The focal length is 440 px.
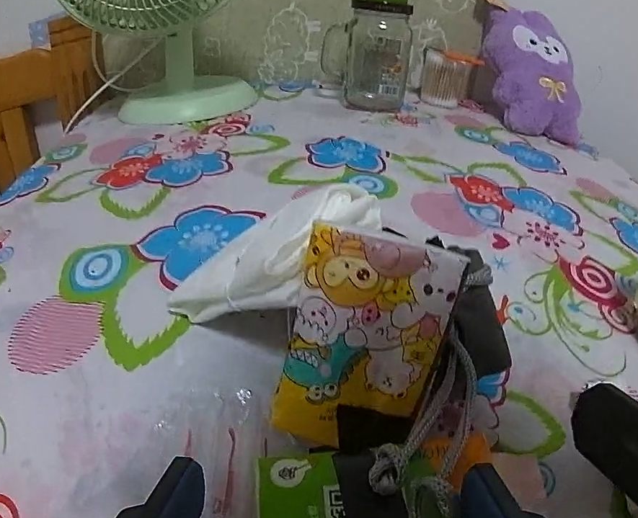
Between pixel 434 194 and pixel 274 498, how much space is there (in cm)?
27.7

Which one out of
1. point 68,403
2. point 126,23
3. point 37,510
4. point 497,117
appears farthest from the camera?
point 497,117

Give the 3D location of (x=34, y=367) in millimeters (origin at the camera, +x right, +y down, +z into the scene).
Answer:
(-141, 46, 181)

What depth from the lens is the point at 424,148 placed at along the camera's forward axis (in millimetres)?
428

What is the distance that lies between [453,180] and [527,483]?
27.8cm

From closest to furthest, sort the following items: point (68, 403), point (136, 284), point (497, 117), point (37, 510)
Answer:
point (37, 510), point (68, 403), point (136, 284), point (497, 117)

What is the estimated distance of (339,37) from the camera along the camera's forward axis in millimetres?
592

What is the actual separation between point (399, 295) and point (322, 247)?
0.028 metres

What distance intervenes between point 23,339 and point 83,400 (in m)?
0.063

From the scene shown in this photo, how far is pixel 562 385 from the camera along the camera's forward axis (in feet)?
0.620

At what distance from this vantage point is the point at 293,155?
388mm

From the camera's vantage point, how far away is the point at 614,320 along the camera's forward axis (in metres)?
0.234

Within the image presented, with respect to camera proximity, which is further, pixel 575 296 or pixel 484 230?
pixel 484 230

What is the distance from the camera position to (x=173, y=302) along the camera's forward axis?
0.206 meters

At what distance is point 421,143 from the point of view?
0.443 metres

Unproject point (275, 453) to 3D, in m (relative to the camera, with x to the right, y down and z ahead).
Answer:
(-0.016, 0.067, 0.144)

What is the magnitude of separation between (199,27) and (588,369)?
2.073 feet

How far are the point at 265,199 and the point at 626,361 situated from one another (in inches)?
10.17

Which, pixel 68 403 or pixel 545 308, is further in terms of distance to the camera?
pixel 545 308

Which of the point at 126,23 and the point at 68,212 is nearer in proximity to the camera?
the point at 68,212

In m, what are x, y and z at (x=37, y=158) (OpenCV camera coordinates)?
(-0.467, -0.193, 0.628)

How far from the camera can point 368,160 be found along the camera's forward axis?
0.390 m

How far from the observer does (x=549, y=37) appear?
0.532 m
